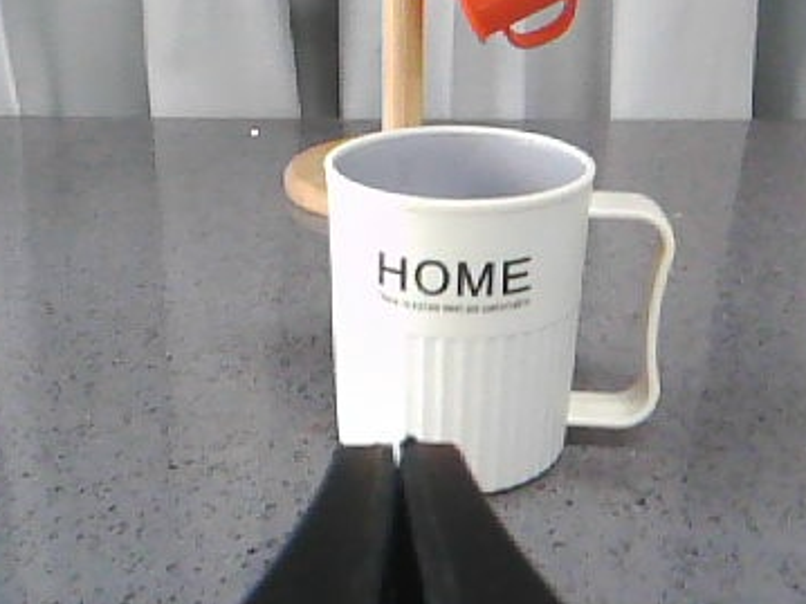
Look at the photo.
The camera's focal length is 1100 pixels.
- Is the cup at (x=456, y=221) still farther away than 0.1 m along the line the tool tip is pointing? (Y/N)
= Y.
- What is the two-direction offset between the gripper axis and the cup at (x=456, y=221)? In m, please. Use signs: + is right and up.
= (+0.013, -0.026)
